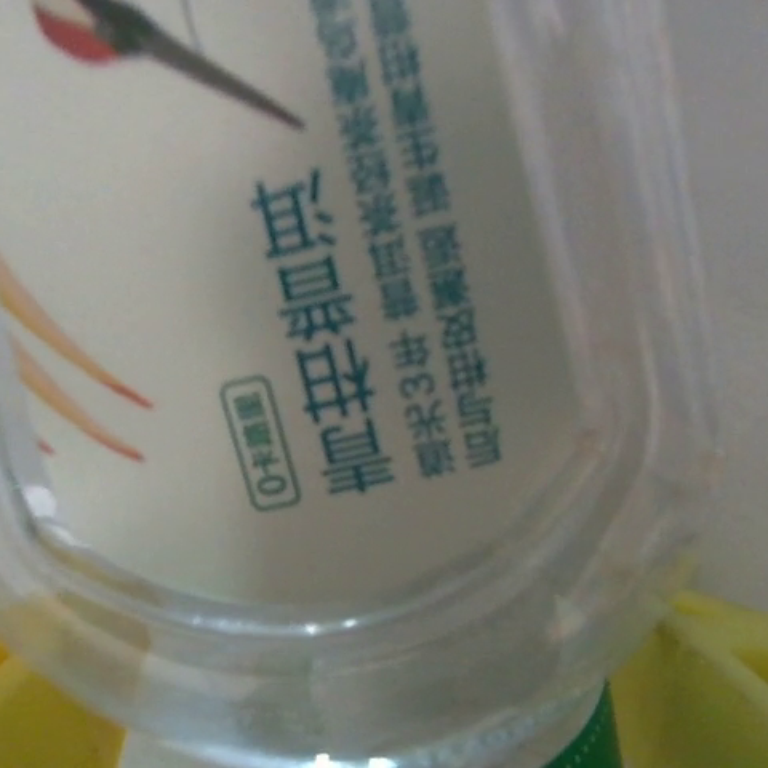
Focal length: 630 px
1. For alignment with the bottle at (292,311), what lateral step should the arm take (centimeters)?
1.2 left
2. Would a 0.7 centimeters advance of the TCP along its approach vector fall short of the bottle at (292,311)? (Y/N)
Y.
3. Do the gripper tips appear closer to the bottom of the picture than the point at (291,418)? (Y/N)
Y.
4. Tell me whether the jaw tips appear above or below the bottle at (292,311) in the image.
Below.
